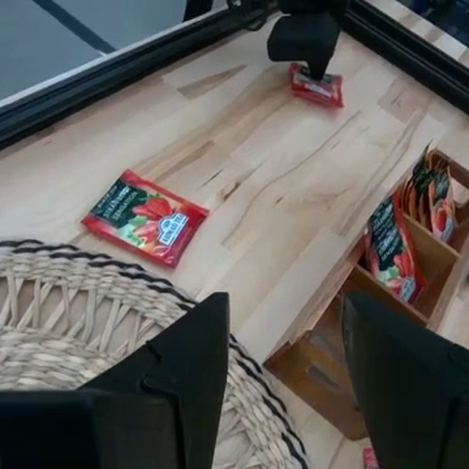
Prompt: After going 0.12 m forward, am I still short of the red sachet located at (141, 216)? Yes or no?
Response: Yes.

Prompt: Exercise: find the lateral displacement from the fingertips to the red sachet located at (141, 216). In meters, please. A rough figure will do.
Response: Left by 0.09 m.

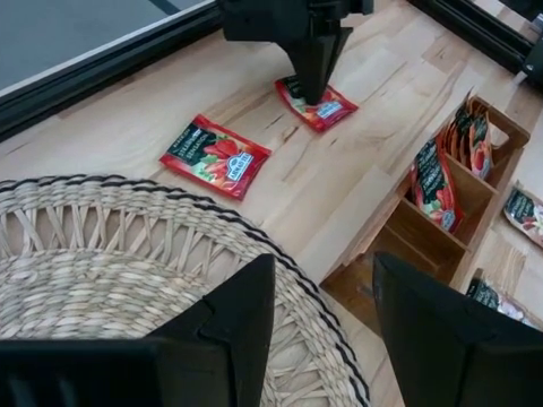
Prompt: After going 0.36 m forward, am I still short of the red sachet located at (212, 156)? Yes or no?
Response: No.

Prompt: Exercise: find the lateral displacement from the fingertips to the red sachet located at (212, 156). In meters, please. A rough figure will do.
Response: Left by 0.08 m.

